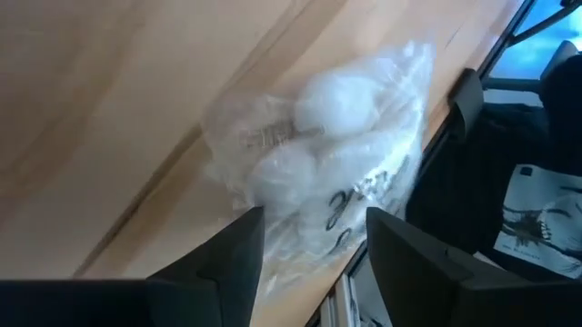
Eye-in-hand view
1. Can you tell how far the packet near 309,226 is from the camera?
approx. 0.104m
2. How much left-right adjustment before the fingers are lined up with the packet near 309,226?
left 0.004m
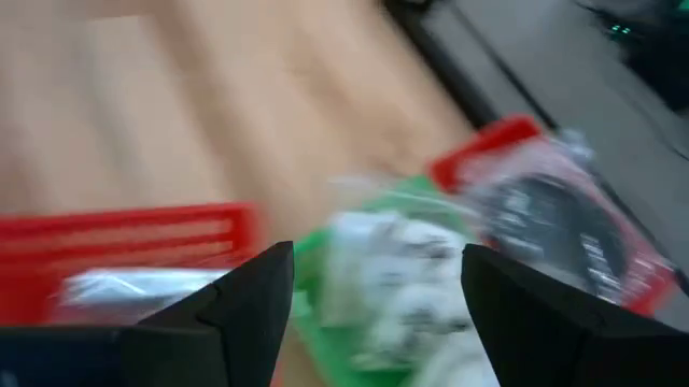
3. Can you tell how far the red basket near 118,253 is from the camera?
approx. 0.180m
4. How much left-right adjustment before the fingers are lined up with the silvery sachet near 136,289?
left 0.125m
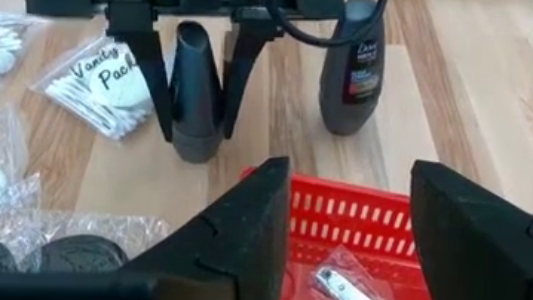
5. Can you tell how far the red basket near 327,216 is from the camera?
approx. 0.299m
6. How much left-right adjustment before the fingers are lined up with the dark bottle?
left 0.077m
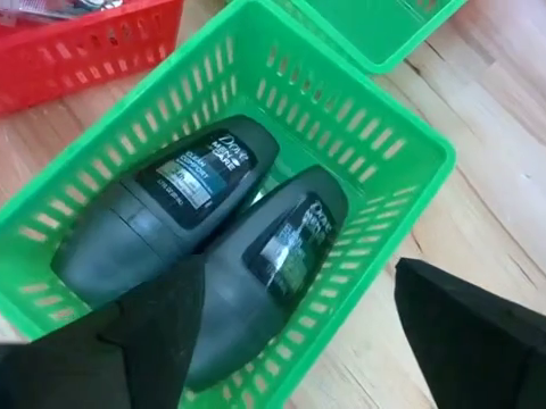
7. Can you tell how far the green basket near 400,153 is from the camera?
approx. 0.161m
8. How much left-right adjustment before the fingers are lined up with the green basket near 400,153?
right 0.048m
